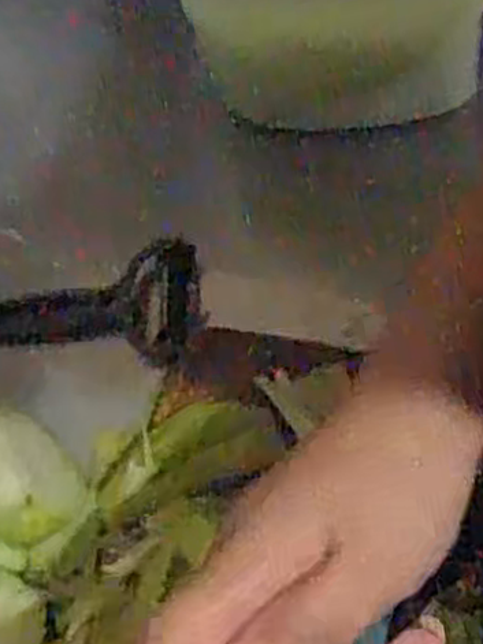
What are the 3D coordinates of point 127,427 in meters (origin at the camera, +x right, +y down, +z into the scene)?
(-0.065, 0.060, 0.589)

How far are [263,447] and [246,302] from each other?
0.896 ft

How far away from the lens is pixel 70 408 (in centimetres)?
59.4

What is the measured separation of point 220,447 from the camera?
494 millimetres

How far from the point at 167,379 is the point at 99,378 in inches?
2.12

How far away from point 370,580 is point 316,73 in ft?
1.201

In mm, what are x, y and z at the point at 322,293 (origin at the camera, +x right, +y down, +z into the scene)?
(63, -23, 745)

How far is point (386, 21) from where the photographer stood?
0.520 m

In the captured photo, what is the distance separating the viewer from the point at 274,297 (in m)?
0.753

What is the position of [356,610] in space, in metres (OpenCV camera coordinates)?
(0.031, 0.076, 0.265)

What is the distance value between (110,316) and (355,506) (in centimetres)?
35.9

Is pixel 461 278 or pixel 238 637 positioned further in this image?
pixel 461 278

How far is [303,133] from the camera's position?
24.41 inches

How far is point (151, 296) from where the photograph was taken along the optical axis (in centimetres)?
60.6

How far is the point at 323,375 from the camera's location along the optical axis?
0.519 metres

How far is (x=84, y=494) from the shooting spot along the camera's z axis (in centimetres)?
52.0

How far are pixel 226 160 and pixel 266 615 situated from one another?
0.430 meters

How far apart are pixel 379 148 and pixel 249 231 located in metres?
0.124

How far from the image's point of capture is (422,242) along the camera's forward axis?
27.41 inches

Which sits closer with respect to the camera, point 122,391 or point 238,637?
point 238,637

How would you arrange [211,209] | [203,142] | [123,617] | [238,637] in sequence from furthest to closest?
[211,209], [203,142], [123,617], [238,637]

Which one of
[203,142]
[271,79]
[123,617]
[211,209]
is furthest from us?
[211,209]

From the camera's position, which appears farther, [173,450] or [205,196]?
[205,196]
